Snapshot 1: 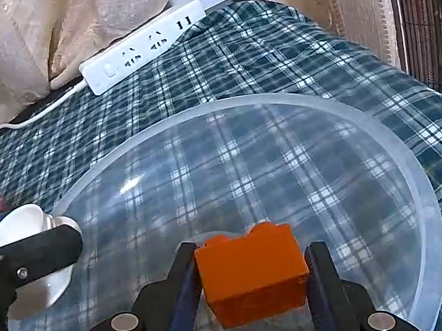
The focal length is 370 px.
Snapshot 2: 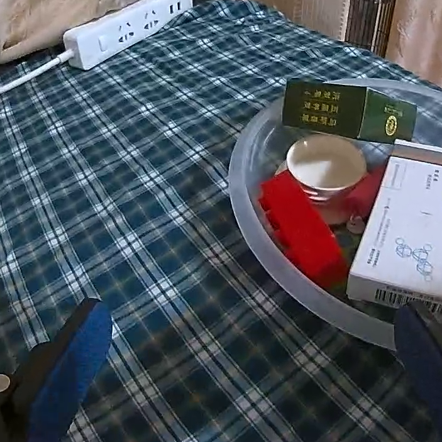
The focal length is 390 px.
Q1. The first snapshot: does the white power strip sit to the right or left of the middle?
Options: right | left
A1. left

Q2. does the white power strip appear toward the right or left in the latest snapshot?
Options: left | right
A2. left

